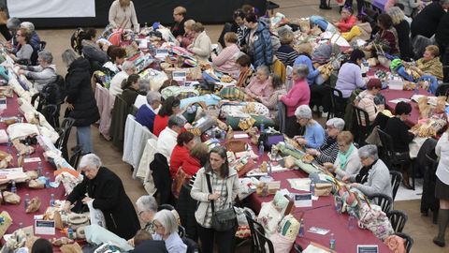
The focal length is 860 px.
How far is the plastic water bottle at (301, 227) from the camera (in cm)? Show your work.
Opposite edges: (302, 218), (301, 236)
True span ≈ 17.1 cm
Span in pixels = √((302 − 301)² + (236 − 218)²) = 18 px
Distance = focal length × true span / span in pixels = 860 × 17.1 / 18 = 817.0 cm
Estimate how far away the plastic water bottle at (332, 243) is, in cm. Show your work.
Opposite edges: (332, 233), (331, 250)
True span ≈ 15.9 cm
Span in pixels = √((332 − 331)² + (250 − 233)²) = 17 px
Distance = focal length × true span / span in pixels = 860 × 15.9 / 17 = 804.4 cm
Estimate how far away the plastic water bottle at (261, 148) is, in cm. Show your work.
Opposite edges: (261, 141), (261, 155)
True span ≈ 16.6 cm
Span in pixels = 155 − 141 = 14 px
Distance = focal length × true span / span in pixels = 860 × 16.6 / 14 = 1019.7 cm
